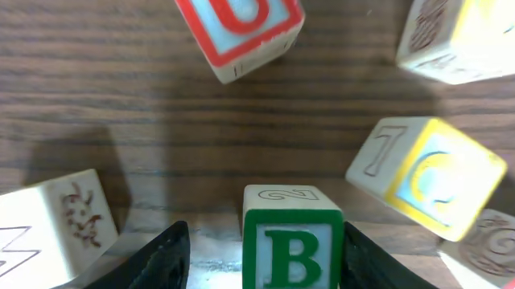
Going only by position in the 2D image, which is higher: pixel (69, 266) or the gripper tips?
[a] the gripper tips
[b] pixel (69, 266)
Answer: [a] the gripper tips
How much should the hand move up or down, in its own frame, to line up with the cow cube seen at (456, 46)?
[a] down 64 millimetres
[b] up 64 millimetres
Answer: [b] up 64 millimetres
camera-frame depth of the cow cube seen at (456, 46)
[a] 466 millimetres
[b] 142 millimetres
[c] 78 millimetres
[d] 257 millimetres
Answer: [c] 78 millimetres
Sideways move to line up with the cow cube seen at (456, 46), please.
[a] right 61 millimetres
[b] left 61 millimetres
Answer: [a] right 61 millimetres
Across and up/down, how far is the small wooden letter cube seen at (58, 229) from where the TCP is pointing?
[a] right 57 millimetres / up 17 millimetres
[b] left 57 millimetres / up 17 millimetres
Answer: [b] left 57 millimetres / up 17 millimetres
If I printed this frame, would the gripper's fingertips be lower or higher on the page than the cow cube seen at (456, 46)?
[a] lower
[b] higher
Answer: [a] lower
